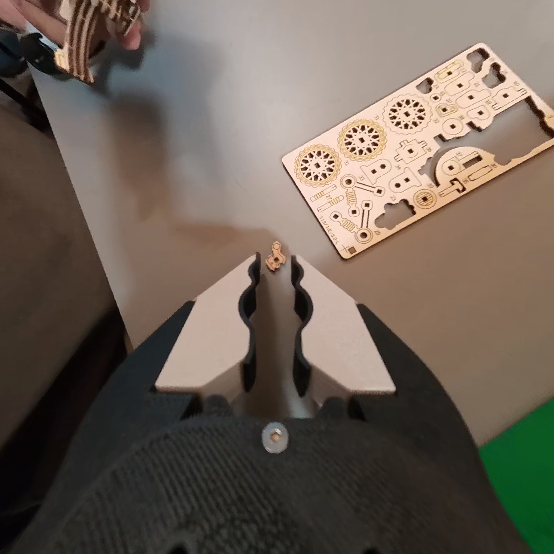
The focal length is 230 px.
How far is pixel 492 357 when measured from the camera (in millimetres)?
137

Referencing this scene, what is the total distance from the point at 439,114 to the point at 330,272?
0.14 meters

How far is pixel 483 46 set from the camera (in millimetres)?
166

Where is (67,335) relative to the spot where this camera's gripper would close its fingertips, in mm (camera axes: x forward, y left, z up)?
(36, 170, -62)

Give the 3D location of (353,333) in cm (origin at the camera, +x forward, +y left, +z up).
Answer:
(8.0, -2.6, -1.9)

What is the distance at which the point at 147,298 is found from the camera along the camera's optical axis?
0.17m

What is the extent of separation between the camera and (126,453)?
5.0cm

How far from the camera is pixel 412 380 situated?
0.215 feet

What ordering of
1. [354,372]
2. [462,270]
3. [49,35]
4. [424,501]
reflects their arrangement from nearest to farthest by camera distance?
[424,501] < [354,372] < [462,270] < [49,35]

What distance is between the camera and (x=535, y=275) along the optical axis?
141mm

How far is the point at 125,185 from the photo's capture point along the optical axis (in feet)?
0.63

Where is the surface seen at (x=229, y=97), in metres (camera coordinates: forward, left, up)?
(0.192, 0.039, 0.148)

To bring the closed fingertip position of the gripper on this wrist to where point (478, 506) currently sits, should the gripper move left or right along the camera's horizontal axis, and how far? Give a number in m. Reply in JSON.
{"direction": "right", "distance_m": 0.038}

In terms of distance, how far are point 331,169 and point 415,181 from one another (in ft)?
0.19

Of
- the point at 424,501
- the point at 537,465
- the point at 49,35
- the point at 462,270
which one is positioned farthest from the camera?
the point at 49,35

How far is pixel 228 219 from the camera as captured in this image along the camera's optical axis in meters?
0.17

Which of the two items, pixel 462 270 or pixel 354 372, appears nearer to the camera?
pixel 354 372

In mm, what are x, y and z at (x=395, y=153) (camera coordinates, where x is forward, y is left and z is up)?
(163, -83, 87)

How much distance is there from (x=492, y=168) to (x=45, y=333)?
34.1 centimetres

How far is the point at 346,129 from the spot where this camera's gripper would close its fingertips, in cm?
10.9

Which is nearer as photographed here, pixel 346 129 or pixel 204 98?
pixel 346 129

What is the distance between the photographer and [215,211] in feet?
0.58

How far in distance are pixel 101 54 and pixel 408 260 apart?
1.076ft

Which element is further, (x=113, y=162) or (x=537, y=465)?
(x=113, y=162)

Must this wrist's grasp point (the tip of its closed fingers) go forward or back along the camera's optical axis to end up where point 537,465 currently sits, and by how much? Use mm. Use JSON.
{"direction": "back", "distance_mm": 50}

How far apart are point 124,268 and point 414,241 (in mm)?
211

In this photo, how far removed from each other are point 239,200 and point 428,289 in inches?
5.65
